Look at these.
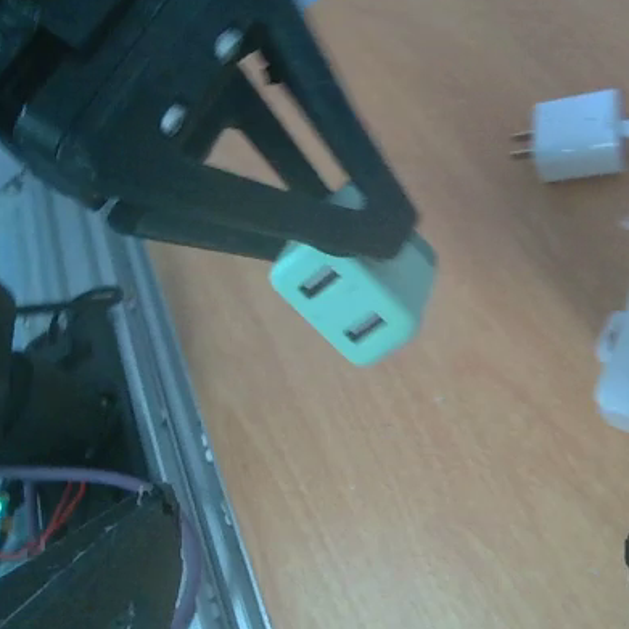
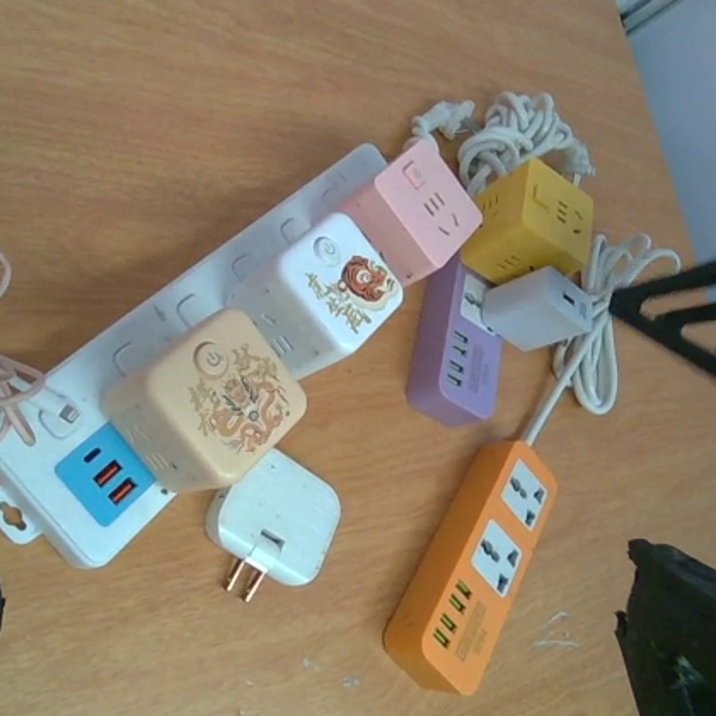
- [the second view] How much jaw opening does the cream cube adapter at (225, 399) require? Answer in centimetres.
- Best guess: 7.1 cm.
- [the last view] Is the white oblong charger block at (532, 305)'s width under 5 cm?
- No.
